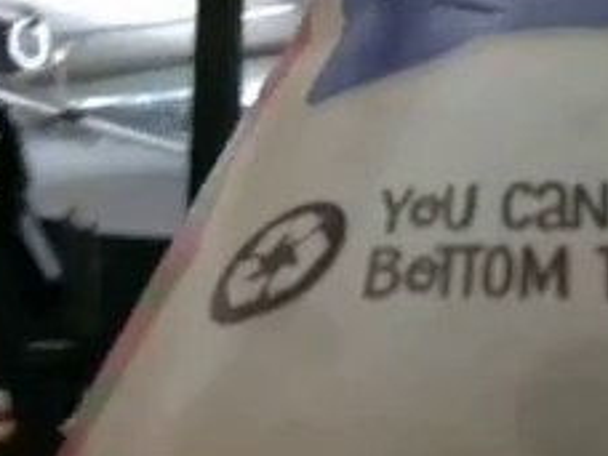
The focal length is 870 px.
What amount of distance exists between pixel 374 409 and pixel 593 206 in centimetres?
1.9

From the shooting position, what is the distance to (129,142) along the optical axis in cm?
486.9

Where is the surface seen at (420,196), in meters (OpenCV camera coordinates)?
(0.008, -0.002, 0.062)

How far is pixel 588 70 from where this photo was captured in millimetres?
63

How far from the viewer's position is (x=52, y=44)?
4662mm

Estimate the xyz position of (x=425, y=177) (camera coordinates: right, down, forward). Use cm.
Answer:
(0.9, -0.4, 6.2)

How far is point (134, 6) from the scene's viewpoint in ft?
13.844

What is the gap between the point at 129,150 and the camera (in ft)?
15.957

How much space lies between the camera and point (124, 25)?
4446 millimetres

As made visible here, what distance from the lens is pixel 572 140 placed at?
0.194ft

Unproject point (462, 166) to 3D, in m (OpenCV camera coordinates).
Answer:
(0.011, -0.004, 0.061)

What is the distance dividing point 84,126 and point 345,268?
5045 millimetres

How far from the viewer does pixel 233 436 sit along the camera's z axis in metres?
0.056

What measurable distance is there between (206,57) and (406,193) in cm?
74.0

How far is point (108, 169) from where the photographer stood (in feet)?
16.037

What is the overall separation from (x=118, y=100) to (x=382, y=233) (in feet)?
15.442
